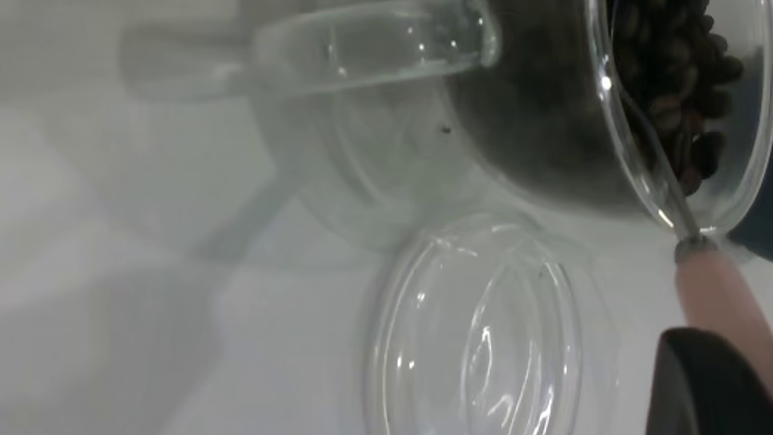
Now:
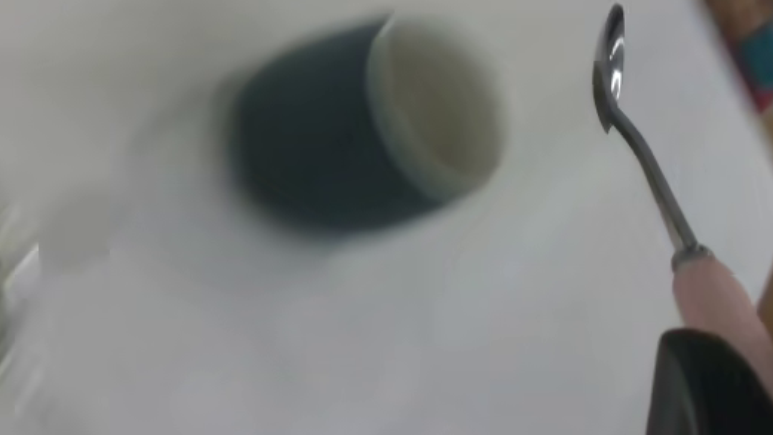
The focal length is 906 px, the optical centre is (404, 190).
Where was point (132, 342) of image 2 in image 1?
[604, 262]
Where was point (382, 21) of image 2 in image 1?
out of view
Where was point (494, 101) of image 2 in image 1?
out of view
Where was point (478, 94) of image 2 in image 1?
out of view
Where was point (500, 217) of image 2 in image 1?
out of view
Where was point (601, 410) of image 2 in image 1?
out of view
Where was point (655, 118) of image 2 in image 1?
out of view
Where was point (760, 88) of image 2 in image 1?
out of view
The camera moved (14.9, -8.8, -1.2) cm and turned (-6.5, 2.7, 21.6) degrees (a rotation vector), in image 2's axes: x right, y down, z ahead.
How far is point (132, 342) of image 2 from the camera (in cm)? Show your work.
Match in image 1: (604, 262)
Lens distortion: small
With the camera's turn undone = (604, 262) rotated by (6.5, -2.7, -21.6) degrees = (554, 91)
Shift in x = 554 − 132 = 422 px
Pixels from centre = 554 − 404 = 150 px
Depth = (focal length × move right − pixels from centre × move ahead) ÷ shift = (906 × 14.9 − 150 × (-1.2)) ÷ 422 = (13499.4 − (-180)) ÷ 422 = 13679.4 ÷ 422 = 32.4 cm
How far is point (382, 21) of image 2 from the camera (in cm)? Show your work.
Match in image 1: out of view, so can't triangulate
Depth ≈ 34.0 cm
